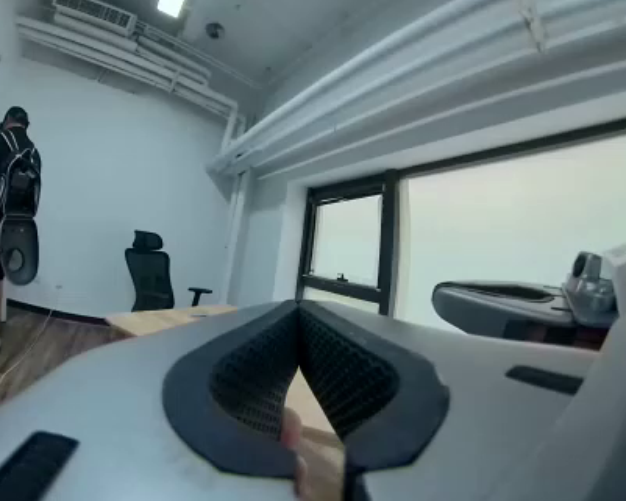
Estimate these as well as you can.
> quick check: the spot at pixel [292, 242] or the spot at pixel [416, 320] closer to cam?
spot at pixel [416, 320]
> How far off is the spot at pixel [292, 242] from the spot at pixel [412, 248]? [feet] Digits only.
3.5
> The spot at pixel [120, 22] and the spot at pixel [416, 320]: distance? [feet] Digits only.
11.3
